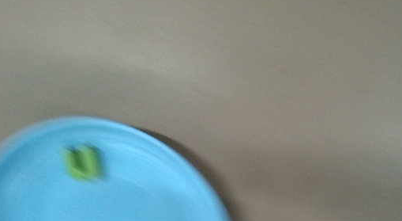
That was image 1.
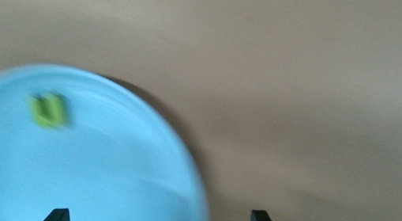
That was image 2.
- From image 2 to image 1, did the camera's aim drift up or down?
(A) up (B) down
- A
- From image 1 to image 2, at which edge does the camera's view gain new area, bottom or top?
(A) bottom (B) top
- A
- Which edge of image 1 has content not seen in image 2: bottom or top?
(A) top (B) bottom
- A
